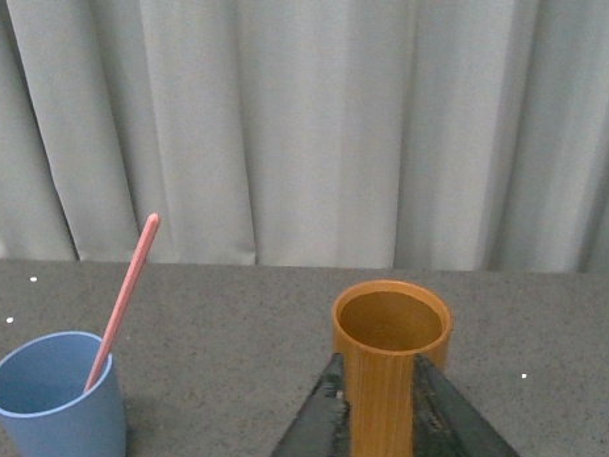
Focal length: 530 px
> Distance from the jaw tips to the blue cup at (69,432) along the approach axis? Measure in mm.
153 millimetres forward.
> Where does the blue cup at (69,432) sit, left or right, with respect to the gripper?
It's left for the blue cup at (69,432).
